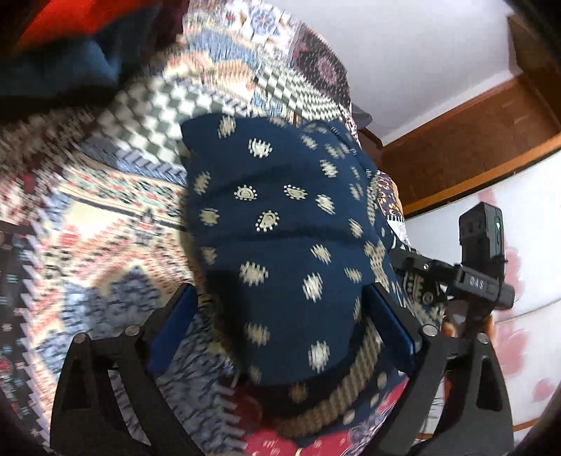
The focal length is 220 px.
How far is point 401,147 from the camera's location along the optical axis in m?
1.76

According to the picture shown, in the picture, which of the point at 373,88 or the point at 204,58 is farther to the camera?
the point at 373,88

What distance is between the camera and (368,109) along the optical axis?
157.6cm

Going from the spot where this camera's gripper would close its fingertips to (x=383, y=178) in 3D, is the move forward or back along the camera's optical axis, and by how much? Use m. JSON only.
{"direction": "forward", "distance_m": 0.277}

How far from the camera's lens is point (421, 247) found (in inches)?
40.22

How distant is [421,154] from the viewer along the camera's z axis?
1578 mm

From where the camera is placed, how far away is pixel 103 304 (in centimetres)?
9.4

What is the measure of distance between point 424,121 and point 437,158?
431mm

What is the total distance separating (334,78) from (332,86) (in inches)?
1.85

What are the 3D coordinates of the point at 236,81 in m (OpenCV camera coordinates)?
(-0.057, -0.185, 0.226)

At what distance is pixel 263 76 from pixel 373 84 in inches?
60.81

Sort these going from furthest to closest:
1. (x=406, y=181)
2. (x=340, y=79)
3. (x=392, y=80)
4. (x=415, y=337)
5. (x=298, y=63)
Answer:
(x=406, y=181) → (x=392, y=80) → (x=340, y=79) → (x=298, y=63) → (x=415, y=337)

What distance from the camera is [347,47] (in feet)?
3.24

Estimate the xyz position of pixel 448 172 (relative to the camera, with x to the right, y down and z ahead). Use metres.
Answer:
(1.388, -0.447, 1.351)

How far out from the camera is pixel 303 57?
41.9 centimetres

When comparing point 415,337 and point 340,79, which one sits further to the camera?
point 340,79

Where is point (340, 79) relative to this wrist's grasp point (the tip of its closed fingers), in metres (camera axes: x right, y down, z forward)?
(0.186, -0.491, 0.409)

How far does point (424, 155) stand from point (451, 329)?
6.323 ft

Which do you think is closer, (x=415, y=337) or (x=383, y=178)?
(x=415, y=337)

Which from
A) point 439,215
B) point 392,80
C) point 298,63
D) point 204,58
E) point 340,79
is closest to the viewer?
point 204,58

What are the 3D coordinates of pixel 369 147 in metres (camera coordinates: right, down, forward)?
(0.848, -0.760, 1.841)

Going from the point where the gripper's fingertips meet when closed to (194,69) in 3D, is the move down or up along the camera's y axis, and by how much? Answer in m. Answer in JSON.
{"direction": "up", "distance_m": 0.219}

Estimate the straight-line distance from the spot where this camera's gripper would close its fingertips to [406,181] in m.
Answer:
1.98

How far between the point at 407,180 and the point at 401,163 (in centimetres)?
18.6

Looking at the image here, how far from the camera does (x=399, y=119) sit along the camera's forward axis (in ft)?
5.42

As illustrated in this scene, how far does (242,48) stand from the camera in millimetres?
273

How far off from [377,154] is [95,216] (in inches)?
87.79
